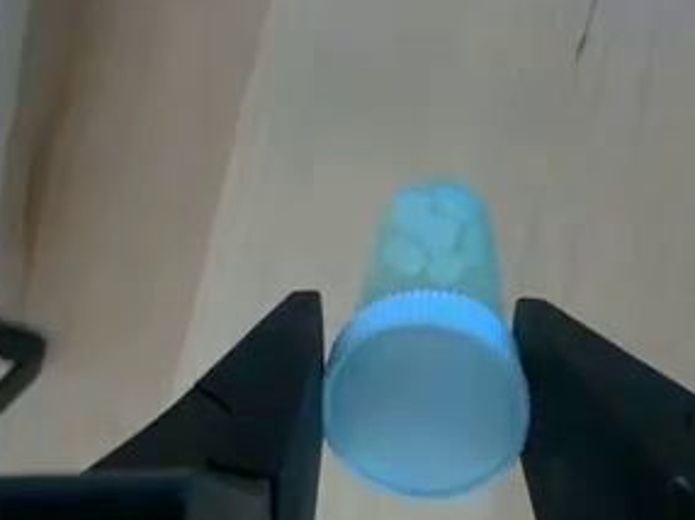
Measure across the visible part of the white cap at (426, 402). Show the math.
Real size ≈ 2.5 cm
Endpoints: (426, 292), (426, 496)
Size in pixels = 496 - 292 = 204 px
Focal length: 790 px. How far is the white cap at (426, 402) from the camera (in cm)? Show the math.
Depth = focal length · real size / size in pixels = 790 · 2.5 / 204 = 9.7 cm
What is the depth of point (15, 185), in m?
0.21
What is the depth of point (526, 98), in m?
0.19
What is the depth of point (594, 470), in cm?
7.3
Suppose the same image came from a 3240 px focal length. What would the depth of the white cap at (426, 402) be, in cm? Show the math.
Depth = focal length · real size / size in pixels = 3240 · 2.5 / 204 = 39.7 cm
